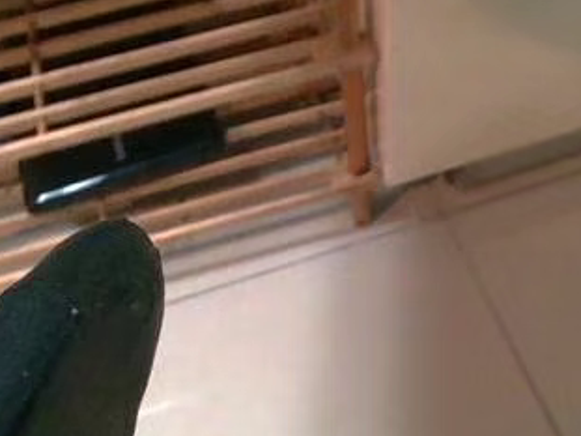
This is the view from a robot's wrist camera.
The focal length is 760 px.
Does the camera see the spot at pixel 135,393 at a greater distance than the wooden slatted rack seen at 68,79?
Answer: No
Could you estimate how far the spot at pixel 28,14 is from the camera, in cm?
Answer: Approximately 80.1 cm
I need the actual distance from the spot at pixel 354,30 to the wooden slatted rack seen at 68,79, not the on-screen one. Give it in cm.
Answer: Approximately 26.7 cm
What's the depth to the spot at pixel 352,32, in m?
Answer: Approximately 0.643 m
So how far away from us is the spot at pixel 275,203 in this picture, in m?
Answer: Approximately 0.854 m
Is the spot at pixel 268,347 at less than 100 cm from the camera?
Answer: Yes
